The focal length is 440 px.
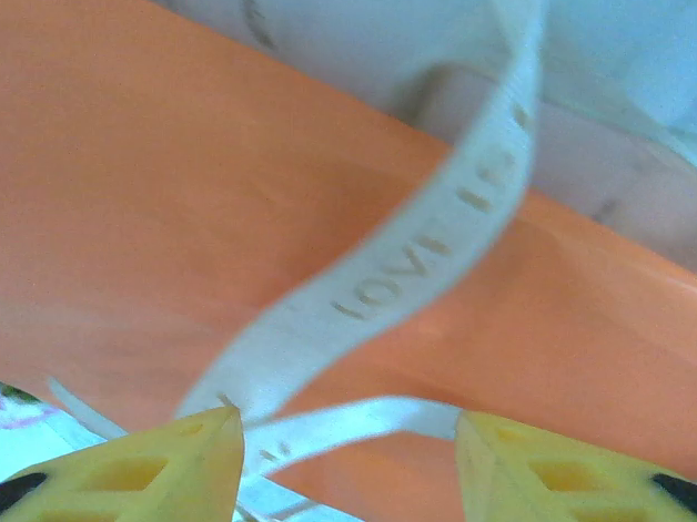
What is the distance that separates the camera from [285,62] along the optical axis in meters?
0.120

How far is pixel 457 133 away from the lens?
0.387 feet

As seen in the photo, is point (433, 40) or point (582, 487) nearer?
point (582, 487)

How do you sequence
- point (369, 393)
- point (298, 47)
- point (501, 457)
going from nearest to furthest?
point (501, 457) → point (298, 47) → point (369, 393)

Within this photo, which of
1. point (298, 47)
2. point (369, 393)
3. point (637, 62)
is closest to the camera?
point (637, 62)

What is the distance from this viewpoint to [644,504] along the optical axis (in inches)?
2.27

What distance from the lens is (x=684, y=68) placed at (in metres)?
0.092

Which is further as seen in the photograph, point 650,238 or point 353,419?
point 353,419

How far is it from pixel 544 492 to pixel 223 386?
0.327 feet

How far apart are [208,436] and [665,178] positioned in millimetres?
120

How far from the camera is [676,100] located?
9.6cm

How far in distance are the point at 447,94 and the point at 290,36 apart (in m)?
0.044

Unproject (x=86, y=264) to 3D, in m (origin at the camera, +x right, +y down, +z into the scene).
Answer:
(-0.086, 0.001, 0.142)

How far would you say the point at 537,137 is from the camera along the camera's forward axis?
0.366 ft

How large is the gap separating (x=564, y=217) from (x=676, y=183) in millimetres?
31

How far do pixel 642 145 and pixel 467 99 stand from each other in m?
0.043

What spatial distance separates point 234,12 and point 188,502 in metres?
0.114

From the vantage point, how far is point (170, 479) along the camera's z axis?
63 mm

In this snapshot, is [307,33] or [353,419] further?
[353,419]

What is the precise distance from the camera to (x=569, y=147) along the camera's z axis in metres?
0.111

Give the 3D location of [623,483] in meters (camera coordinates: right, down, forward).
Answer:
(0.040, 0.032, 0.063)

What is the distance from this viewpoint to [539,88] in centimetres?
10.3

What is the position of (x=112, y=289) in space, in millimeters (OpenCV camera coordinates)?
(-79, 10, 145)
